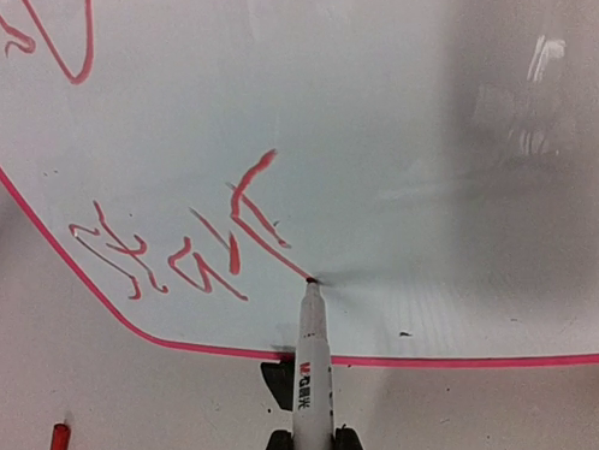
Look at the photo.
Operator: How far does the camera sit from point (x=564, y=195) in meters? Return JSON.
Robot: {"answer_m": 0.091}
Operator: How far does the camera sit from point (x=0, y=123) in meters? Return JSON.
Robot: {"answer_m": 0.134}
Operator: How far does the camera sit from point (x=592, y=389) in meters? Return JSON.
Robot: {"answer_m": 0.147}
